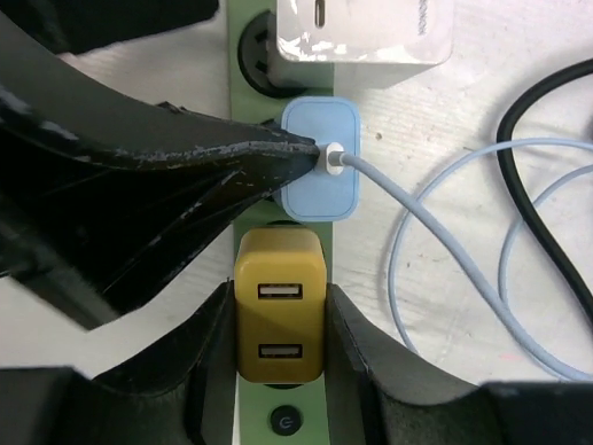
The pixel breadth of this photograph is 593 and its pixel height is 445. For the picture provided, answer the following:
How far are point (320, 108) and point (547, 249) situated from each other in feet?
0.497

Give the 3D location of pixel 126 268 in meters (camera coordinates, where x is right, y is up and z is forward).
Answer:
(-0.042, -0.011, 0.109)

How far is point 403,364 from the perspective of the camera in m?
0.080

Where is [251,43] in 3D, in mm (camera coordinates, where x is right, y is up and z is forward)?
(-19, 74, 189)

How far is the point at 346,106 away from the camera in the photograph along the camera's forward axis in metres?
0.154

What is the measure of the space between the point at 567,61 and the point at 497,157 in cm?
5.7

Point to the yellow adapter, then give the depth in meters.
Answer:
(279, 263), 0.123 meters

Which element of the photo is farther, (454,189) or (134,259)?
(454,189)

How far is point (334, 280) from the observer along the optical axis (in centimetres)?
23.6

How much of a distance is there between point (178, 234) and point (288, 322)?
39mm

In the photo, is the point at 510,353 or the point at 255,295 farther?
the point at 510,353

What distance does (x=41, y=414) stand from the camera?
3.1cm

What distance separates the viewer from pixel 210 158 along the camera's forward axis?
0.099 metres

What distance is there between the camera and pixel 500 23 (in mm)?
223

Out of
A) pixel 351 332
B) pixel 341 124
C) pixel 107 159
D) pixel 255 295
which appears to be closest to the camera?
pixel 107 159

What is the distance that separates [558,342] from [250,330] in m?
0.217

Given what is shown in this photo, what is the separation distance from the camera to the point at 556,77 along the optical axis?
0.695ft

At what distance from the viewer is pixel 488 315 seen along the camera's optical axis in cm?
24.4
